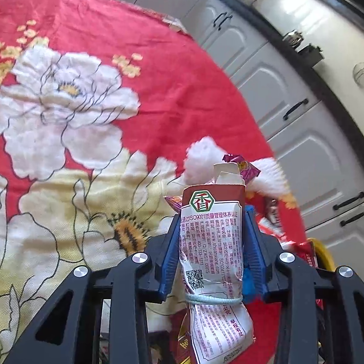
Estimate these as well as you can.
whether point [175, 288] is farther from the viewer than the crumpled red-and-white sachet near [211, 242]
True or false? True.
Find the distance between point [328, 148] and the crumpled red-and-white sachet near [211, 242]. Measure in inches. 26.6 inches.
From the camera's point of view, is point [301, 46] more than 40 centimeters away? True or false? True.
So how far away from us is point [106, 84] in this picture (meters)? 0.191 meters.
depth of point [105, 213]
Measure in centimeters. 13.6 centimeters.
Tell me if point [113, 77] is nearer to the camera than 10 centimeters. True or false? False.
